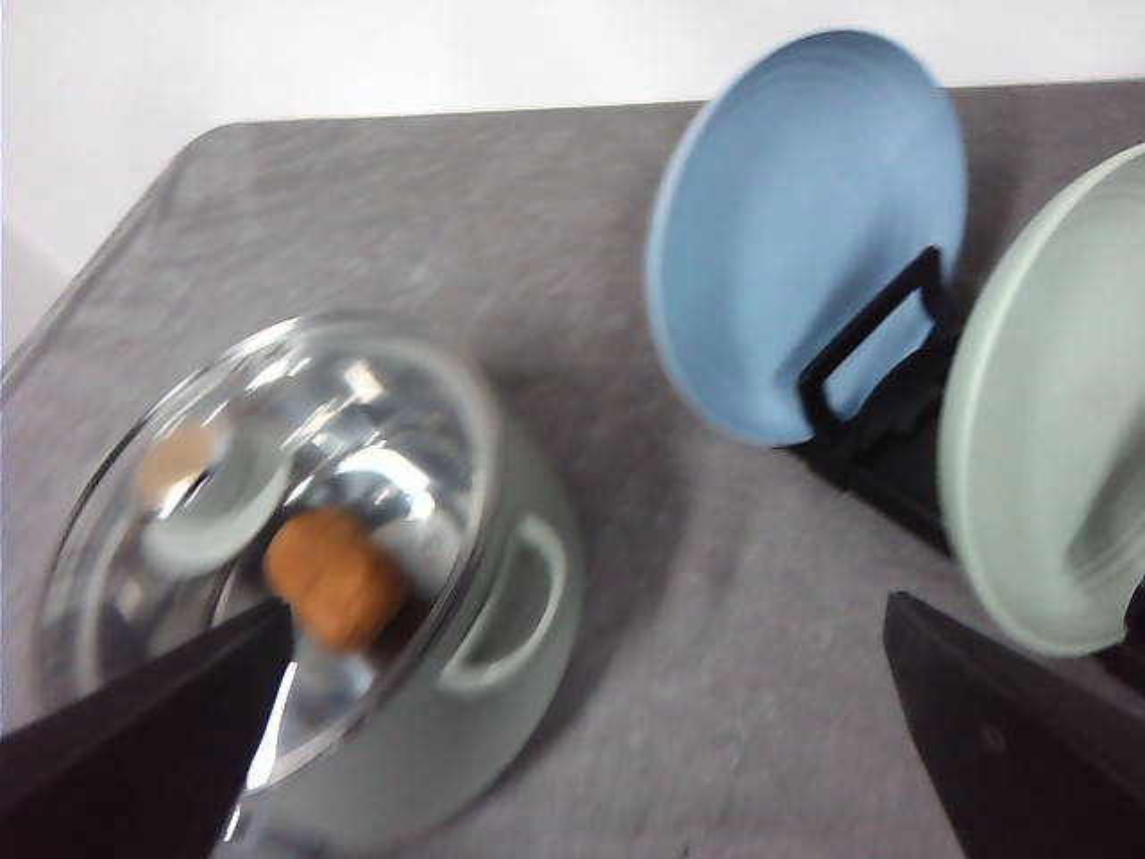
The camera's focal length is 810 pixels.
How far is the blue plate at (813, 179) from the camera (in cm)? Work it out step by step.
Real size: about 19.6 cm
Edge pixels: (669, 373), (928, 74)
Size in pixels = sqrt((928 - 669)^2 + (373 - 74)^2) = 396 px
Distance from the camera = focal length * real size / size in pixels = 810 * 19.6 / 396 = 40.1 cm
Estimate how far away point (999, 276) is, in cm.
28.5
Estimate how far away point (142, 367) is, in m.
0.72
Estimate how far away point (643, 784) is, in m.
0.39
